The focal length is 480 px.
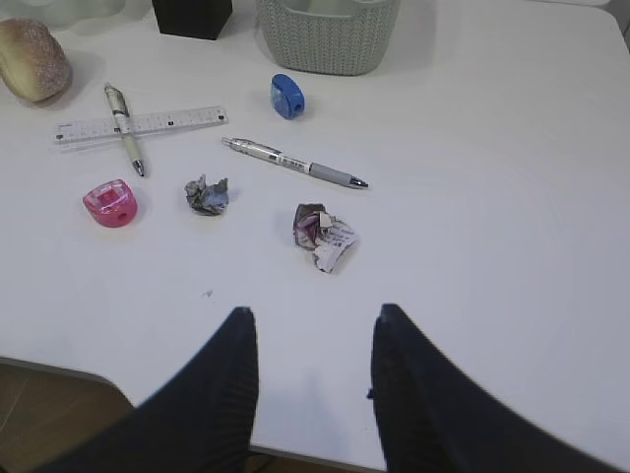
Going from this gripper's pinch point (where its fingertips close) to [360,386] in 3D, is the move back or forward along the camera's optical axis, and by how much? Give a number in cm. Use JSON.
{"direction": "forward", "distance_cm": 20.9}

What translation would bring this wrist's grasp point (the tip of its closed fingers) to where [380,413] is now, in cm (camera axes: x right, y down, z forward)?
(1.5, 1.9, -1.2)

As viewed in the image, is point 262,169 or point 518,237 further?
point 262,169

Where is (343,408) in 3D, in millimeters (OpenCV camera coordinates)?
(17, 126, 321)

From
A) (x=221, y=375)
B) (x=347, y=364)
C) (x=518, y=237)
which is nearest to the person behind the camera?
(x=221, y=375)

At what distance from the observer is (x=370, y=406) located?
0.322 metres

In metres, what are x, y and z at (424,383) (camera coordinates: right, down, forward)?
(0.018, 0.028, 0.082)

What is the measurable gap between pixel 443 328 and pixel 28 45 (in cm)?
46.6

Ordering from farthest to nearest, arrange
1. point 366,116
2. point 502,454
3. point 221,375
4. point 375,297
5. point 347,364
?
point 366,116
point 375,297
point 347,364
point 221,375
point 502,454

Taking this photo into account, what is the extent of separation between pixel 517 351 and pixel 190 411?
32.3cm

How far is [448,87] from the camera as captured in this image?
530 millimetres

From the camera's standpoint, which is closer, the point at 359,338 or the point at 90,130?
the point at 359,338

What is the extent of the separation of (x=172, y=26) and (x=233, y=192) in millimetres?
273

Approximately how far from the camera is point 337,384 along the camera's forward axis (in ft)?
1.086

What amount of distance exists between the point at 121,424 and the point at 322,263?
31.3 cm

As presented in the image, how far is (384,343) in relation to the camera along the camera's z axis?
0.341 ft

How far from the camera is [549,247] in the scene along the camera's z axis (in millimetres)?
400

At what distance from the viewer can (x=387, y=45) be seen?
53.3cm

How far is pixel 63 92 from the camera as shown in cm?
52.2

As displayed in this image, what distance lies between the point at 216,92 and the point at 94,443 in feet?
1.623

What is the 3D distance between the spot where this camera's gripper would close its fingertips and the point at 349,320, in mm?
245

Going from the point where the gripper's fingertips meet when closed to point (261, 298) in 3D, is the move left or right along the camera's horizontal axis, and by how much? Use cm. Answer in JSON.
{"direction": "left", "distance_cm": 4.2}

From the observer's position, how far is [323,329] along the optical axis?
1.166ft

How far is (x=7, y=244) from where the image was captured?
1.314 feet

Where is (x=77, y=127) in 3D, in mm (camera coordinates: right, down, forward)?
(-230, -86, 466)

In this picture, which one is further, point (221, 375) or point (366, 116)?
point (366, 116)

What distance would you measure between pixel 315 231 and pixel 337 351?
9.6cm
